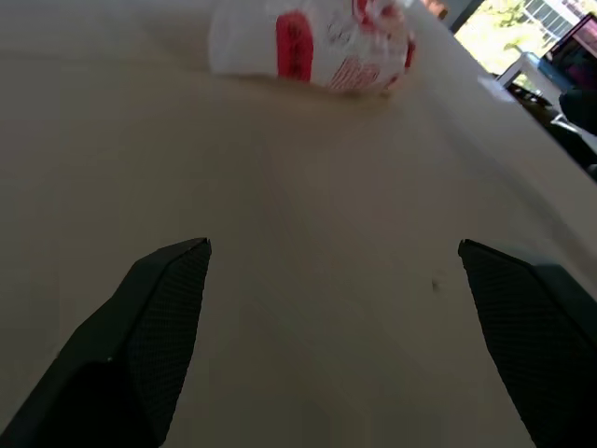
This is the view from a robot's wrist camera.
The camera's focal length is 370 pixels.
which is nearer, the point at (204, 79) or the point at (364, 67)
A: the point at (364, 67) B: the point at (204, 79)
B
which is nearer, the point at (332, 56) or the point at (492, 259)
A: the point at (332, 56) B: the point at (492, 259)
B
which is nearer, the point at (389, 61) or the point at (547, 268)
A: the point at (547, 268) B: the point at (389, 61)
A
How far is the point at (332, 56) to the point at (492, 259)?
A: 50 millimeters B: 110 millimeters C: 23 millimeters D: 240 millimeters
D
Range to the point at (348, 49)?
A: 135 millimeters B: 421 millimeters C: 197 millimeters D: 288 millimeters
D
